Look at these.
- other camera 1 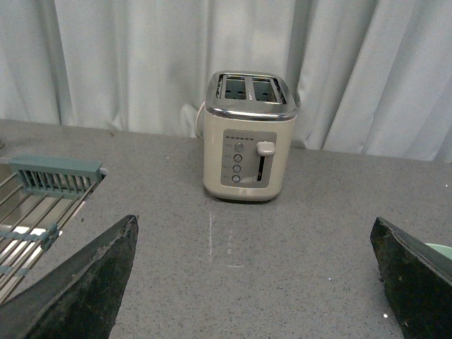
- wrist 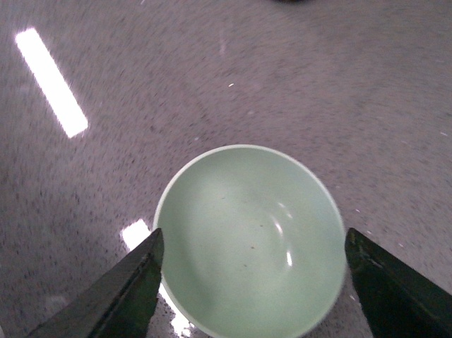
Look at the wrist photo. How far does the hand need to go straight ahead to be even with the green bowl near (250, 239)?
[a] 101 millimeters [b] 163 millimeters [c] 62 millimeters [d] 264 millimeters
a
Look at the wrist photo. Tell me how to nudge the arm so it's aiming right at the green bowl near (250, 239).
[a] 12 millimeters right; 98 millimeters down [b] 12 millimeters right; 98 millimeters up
a
